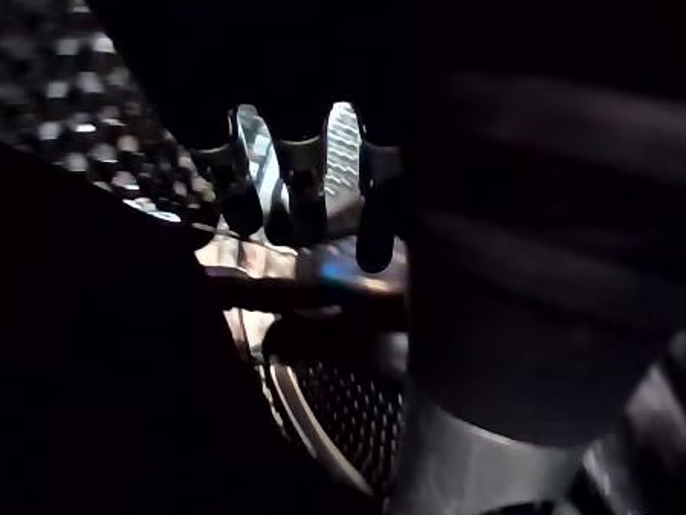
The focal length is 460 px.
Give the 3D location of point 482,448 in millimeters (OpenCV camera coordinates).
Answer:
(20, 28, 65)

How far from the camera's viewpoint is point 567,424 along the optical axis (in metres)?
0.062

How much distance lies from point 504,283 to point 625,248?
1.2 centimetres

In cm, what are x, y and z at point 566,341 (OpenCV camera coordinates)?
(2.7, 1.0, 5.5)

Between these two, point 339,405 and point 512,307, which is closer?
point 512,307

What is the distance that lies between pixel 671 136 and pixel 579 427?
0.039m

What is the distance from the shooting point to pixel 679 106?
4.2 centimetres

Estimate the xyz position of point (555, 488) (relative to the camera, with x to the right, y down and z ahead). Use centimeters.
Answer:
(3.2, 3.5, 6.7)

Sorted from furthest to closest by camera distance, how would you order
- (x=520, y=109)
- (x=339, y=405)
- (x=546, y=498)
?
(x=339, y=405) → (x=546, y=498) → (x=520, y=109)

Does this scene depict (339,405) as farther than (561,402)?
Yes

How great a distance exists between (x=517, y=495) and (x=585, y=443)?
13 millimetres

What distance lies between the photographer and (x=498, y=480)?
66 millimetres

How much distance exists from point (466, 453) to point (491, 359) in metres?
0.017

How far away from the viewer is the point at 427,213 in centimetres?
5.7

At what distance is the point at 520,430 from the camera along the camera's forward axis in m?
0.063

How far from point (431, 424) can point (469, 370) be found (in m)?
0.013

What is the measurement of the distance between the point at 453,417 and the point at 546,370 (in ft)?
0.052

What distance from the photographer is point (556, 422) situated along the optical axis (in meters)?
0.062

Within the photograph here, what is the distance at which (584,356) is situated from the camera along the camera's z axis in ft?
0.185

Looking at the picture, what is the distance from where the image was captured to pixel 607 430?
2.52 inches

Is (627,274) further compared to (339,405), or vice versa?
(339,405)

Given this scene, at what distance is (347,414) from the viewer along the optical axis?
495mm

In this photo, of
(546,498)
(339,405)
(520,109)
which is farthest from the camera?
(339,405)
